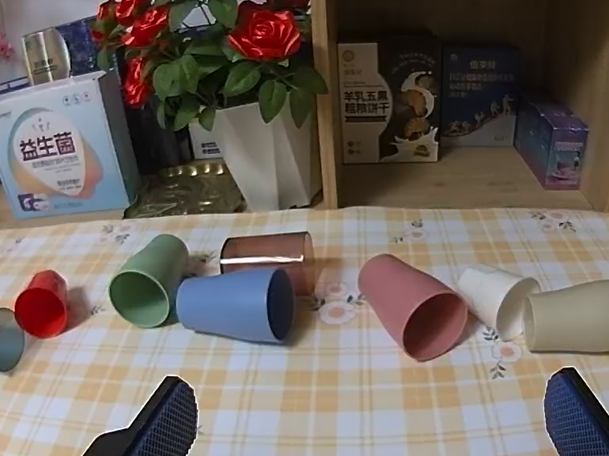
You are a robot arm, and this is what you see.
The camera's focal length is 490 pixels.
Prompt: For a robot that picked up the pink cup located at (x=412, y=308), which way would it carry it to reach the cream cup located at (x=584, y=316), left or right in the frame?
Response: Right.

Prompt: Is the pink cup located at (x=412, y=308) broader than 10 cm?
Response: Nope.

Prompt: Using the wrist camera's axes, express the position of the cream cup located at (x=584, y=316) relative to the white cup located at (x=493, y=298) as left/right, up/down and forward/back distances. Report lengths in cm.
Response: Right by 8.1 cm / down by 1.6 cm / back by 2.8 cm.

